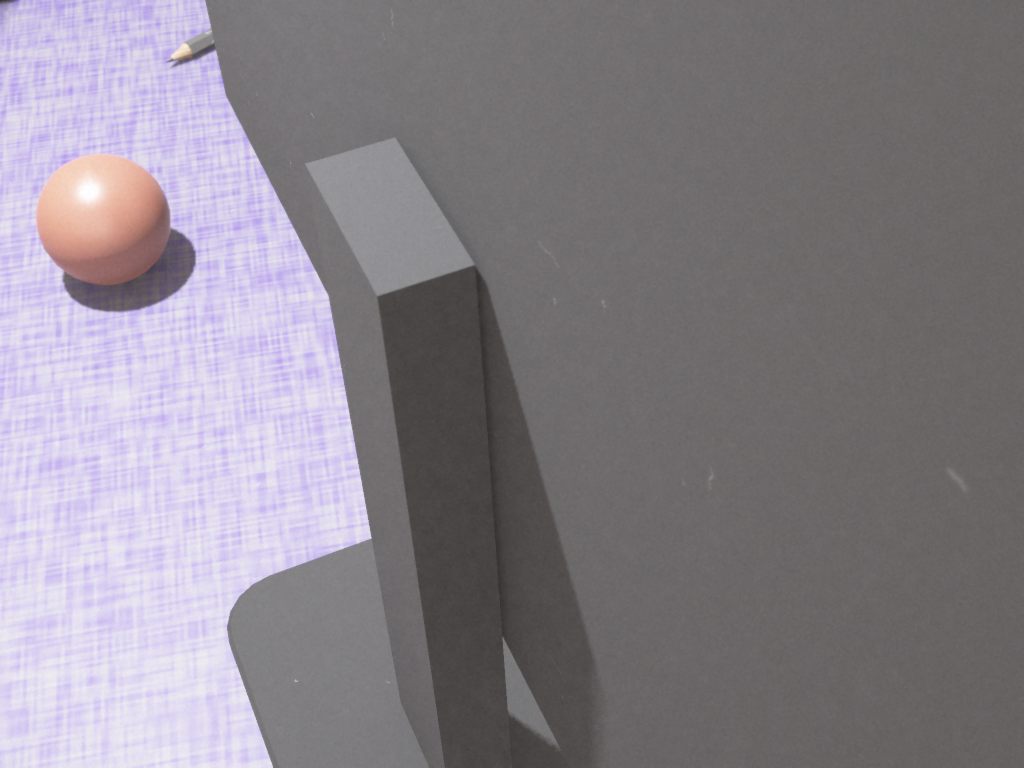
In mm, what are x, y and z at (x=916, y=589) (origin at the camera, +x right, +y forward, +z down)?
(54, 194, 27)

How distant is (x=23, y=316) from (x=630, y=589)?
0.52 m

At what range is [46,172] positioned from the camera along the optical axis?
0.83 m

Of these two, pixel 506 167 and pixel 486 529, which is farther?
pixel 486 529

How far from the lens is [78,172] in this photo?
28.35 inches

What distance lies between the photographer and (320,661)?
589 mm

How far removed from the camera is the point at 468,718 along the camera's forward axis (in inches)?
19.43

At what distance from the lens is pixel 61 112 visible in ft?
2.84

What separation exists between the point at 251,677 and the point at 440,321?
27.9 centimetres

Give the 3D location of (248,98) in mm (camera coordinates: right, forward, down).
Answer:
(-112, 618, -121)

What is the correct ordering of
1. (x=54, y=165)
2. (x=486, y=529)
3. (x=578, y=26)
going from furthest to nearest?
1. (x=54, y=165)
2. (x=486, y=529)
3. (x=578, y=26)

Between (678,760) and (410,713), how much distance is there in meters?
0.24

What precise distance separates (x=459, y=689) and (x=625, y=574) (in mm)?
175

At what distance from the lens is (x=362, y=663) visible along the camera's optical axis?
23.14 inches

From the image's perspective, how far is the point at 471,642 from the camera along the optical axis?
1.515ft

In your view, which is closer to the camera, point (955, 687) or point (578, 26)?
point (955, 687)

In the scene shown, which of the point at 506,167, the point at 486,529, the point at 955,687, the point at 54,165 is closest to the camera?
the point at 955,687

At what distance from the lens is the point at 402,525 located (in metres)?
0.42

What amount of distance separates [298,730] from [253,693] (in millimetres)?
26

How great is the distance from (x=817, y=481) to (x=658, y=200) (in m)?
0.05

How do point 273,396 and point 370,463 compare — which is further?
point 273,396

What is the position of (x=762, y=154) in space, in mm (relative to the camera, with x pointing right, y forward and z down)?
(34, 195, -31)

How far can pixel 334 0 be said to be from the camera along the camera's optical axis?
40.5 cm
